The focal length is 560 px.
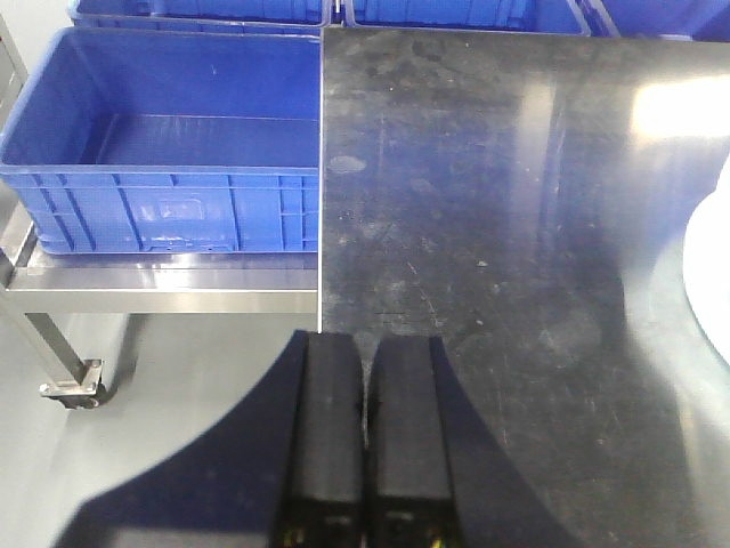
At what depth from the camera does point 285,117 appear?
1.03m

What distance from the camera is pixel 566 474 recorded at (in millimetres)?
254

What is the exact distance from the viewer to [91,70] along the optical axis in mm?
942

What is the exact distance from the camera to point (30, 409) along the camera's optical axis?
1.08 meters

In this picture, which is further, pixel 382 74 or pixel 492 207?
pixel 382 74

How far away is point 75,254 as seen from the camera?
812mm

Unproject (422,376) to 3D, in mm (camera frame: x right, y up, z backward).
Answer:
(13, -23, -102)

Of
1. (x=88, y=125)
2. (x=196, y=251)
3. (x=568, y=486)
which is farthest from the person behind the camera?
(x=88, y=125)

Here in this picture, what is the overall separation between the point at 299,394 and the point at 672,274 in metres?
0.31

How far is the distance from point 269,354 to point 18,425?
476 millimetres

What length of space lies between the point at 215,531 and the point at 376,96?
400 mm

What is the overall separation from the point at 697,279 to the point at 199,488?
331 millimetres

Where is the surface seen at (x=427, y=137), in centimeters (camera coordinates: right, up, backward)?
(5.3, 7.9, -40.3)

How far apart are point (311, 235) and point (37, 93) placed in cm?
42.7

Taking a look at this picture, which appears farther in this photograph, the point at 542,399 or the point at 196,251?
the point at 196,251

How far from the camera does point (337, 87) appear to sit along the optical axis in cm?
43.7

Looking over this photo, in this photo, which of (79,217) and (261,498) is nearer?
(261,498)

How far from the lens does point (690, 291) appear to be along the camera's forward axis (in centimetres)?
32.3

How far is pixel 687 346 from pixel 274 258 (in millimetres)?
603

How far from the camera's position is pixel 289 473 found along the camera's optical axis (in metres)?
0.08

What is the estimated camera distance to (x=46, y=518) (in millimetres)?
954

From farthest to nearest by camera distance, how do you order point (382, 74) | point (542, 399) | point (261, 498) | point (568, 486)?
point (382, 74)
point (542, 399)
point (568, 486)
point (261, 498)

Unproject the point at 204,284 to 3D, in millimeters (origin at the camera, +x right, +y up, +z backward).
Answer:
(-206, -51, -790)
